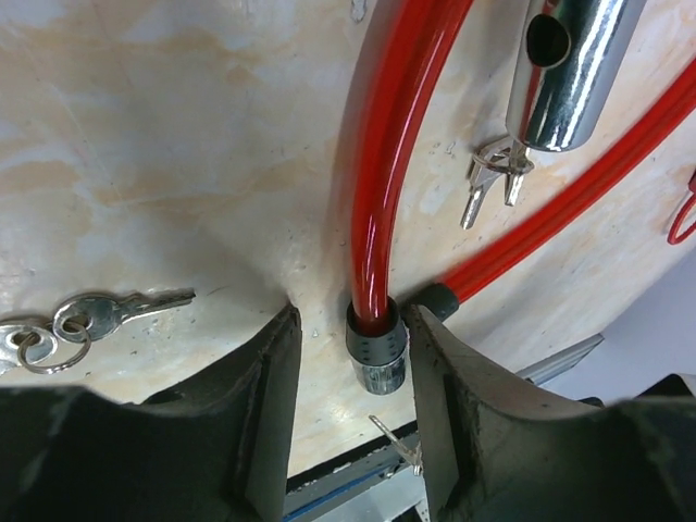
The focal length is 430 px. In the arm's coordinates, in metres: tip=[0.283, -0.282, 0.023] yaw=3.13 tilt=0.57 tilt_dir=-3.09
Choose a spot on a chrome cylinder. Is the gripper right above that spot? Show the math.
Chrome cylinder: pixel (576, 40)
Going straight down, the gripper lands at: (356, 316)
Error right in the picture ≈ 0.042 m
Error up in the picture ≈ 0.089 m
Picture right, in the arm's axes = (cos(yaw), sin(yaw)) = (cos(3.13), sin(3.13)) = (-1.000, 0.012)
Picture up, in the arm's axes = (-sin(yaw), cos(yaw)) = (-0.012, -1.000)
Move = error right * picture right + error up * picture up = 0.042 * (-1.000, 0.012) + 0.089 * (-0.012, -1.000) = (-0.043, -0.088) m
New position = tip + move = (0.283, -0.282) + (-0.043, -0.088) = (0.240, -0.370) m
Length of the move = sqrt((-0.043)^2 + (-0.088)^2) = 0.098 m
Lined up (within 0.02 m)? 0.098 >= 0.02, so no
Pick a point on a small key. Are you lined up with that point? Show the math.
Small key: pixel (100, 312)
Going straight down, the gripper lands at: (356, 316)
Error right in the picture ≈ -0.066 m
Error up in the picture ≈ 0.040 m
Picture right, in the arm's axes = (cos(yaw), sin(yaw)) = (cos(3.13), sin(3.13)) = (-1.000, 0.012)
Picture up, in the arm's axes = (-sin(yaw), cos(yaw)) = (-0.012, -1.000)
Move = error right * picture right + error up * picture up = -0.066 * (-1.000, 0.012) + 0.040 * (-0.012, -1.000) = (0.066, -0.041) m
New position = tip + move = (0.283, -0.282) + (0.066, -0.041) = (0.349, -0.323) m
Length of the move = sqrt(0.066^2 + (-0.041)^2) = 0.078 m
Lined up (within 0.02 m)? 0.078 >= 0.02, so no
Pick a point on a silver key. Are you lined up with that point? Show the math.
Silver key: pixel (13, 331)
Going straight down, the gripper lands at: (356, 316)
Error right in the picture ≈ -0.083 m
Error up in the picture ≈ 0.046 m (measured parallel to the ground, though from here the point appears below the landing spot)
Picture right, in the arm's axes = (cos(yaw), sin(yaw)) = (cos(3.13), sin(3.13)) = (-1.000, 0.012)
Picture up, in the arm's axes = (-sin(yaw), cos(yaw)) = (-0.012, -1.000)
Move = error right * picture right + error up * picture up = -0.083 * (-1.000, 0.012) + 0.046 * (-0.012, -1.000) = (0.082, -0.047) m
New position = tip + move = (0.283, -0.282) + (0.082, -0.047) = (0.365, -0.329) m
Length of the move = sqrt(0.082^2 + (-0.047)^2) = 0.095 m
Lined up (within 0.02 m)? 0.095 >= 0.02, so no
